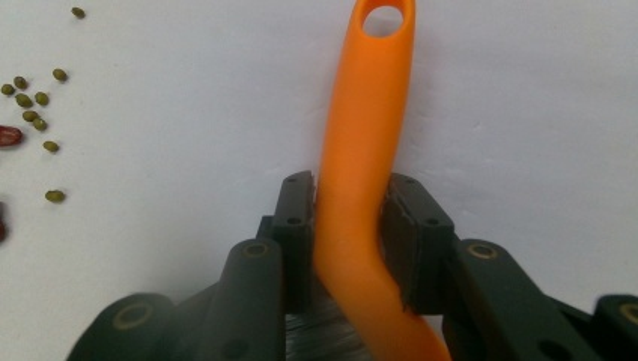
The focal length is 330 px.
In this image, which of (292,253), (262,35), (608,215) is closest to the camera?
(292,253)

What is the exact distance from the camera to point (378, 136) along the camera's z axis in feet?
0.291

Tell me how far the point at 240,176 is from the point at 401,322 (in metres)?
0.071

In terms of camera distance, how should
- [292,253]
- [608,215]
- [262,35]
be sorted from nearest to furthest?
[292,253] < [608,215] < [262,35]

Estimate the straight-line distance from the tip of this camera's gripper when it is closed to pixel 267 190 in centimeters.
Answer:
2.7

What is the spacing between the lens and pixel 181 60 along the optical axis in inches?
5.33

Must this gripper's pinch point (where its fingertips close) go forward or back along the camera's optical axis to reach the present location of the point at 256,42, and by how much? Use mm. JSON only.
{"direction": "forward", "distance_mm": 25}

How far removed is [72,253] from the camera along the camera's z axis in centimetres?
10.8

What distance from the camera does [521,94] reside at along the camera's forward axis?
0.406 feet

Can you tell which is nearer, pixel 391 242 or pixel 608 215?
pixel 391 242

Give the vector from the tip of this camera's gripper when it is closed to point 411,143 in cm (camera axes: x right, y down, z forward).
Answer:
(2.5, -2.0, 0.5)

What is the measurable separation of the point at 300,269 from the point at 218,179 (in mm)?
56

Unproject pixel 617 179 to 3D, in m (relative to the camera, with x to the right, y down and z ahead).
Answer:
(0.101, 0.000, 0.110)

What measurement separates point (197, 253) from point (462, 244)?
0.080 meters

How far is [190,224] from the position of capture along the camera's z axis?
11.0cm

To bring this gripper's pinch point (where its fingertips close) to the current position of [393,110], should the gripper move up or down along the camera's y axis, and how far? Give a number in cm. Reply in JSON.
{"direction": "up", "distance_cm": 2.6}

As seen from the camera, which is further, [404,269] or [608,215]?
[608,215]

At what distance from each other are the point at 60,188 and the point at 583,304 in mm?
175

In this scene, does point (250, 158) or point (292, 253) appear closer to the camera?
point (292, 253)

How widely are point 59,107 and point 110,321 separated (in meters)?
0.114

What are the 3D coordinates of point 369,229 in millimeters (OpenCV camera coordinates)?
(13, 13, 85)

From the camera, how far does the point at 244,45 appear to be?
13.7 centimetres

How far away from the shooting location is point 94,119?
0.415ft

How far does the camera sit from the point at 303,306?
0.077 m

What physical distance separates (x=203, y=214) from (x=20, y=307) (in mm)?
62

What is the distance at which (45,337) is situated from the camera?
0.099 metres

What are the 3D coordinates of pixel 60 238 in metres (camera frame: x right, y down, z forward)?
(-0.087, 0.020, 0.110)
